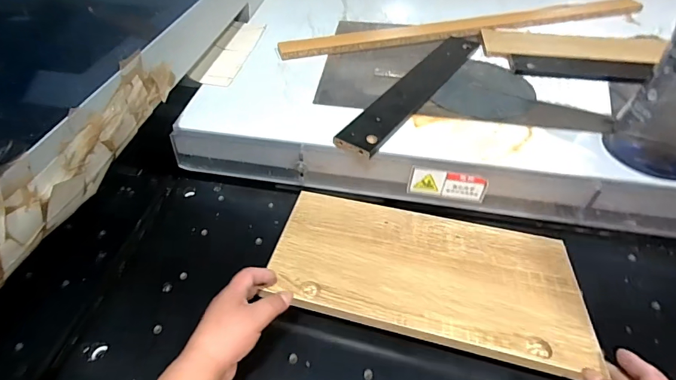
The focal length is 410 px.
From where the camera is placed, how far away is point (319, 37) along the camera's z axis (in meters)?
0.806

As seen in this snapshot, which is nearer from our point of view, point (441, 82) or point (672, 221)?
point (672, 221)

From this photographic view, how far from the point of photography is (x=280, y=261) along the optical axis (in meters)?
0.523

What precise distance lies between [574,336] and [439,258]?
0.154 meters

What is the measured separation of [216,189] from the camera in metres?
0.662

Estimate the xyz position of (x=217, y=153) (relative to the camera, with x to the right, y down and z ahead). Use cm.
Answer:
(-18.8, -5.7, 61.6)

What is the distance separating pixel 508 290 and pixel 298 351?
259 millimetres

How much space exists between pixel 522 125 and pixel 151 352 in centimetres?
57.9

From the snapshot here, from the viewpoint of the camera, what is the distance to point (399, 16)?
90.8 centimetres

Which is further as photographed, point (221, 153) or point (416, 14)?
point (416, 14)

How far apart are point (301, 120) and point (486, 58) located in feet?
1.253

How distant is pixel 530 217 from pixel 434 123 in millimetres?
184

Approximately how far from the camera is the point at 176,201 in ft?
2.108

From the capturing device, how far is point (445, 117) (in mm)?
634

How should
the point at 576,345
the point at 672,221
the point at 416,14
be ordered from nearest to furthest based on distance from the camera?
the point at 576,345, the point at 672,221, the point at 416,14

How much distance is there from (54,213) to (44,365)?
0.671 ft

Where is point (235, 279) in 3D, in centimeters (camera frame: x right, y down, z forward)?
(-11.2, 9.6, 43.8)

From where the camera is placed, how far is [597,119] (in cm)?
65.2

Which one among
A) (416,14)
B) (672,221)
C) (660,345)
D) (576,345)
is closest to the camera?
(576,345)

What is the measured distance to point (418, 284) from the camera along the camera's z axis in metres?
0.515

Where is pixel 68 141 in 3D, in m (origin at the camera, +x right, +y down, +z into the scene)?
(-0.275, -0.049, 0.385)

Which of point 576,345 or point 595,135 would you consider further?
point 595,135

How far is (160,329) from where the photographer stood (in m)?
0.491
